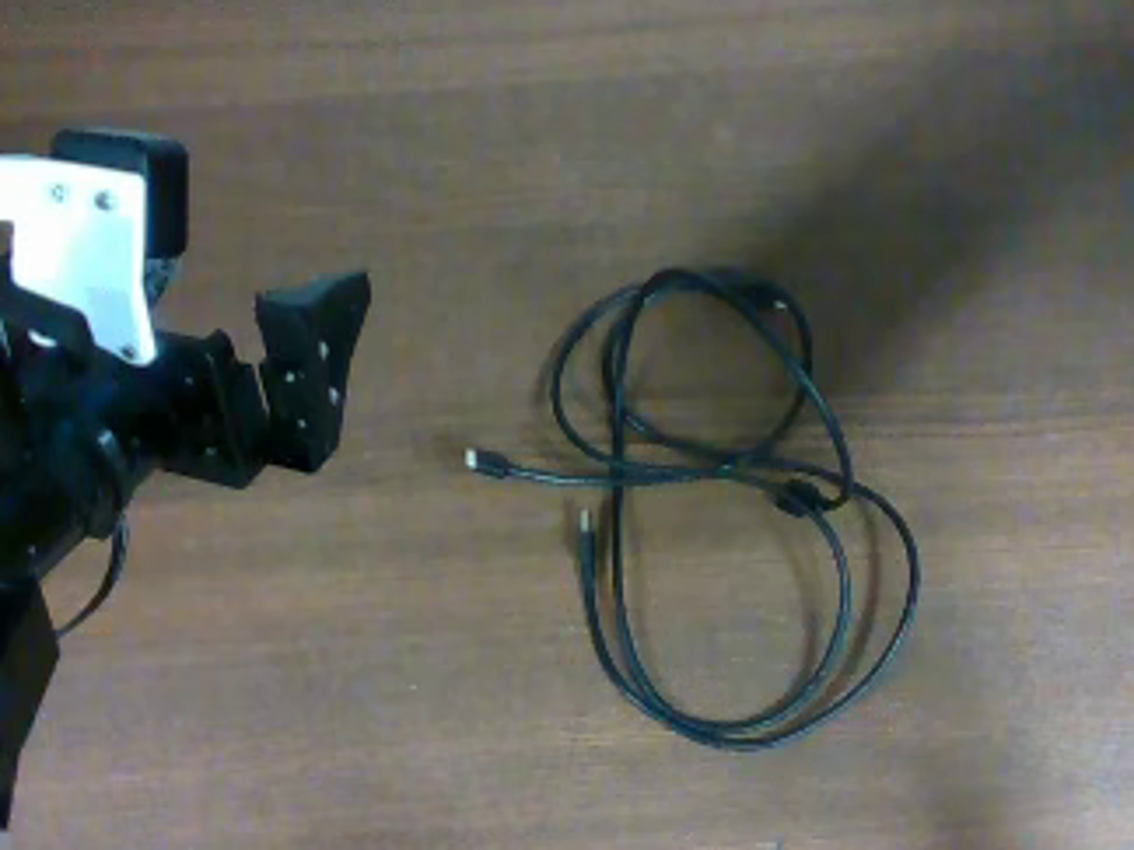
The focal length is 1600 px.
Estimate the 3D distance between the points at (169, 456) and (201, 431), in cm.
1.7
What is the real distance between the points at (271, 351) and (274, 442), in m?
0.04
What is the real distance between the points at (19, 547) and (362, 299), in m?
0.18
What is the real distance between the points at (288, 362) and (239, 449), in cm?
3.6
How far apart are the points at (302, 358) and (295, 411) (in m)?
0.02
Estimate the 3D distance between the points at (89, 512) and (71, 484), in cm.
1.3
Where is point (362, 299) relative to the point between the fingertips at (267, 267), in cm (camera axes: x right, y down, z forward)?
4.2, 1.6, -2.7
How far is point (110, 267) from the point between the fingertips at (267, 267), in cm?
6.3
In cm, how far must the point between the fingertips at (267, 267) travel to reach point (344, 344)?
6.3
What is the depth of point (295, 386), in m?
0.58
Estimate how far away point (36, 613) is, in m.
0.49
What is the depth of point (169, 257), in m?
0.68
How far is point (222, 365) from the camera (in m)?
0.56
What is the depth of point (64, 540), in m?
0.54
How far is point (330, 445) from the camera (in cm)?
59.8
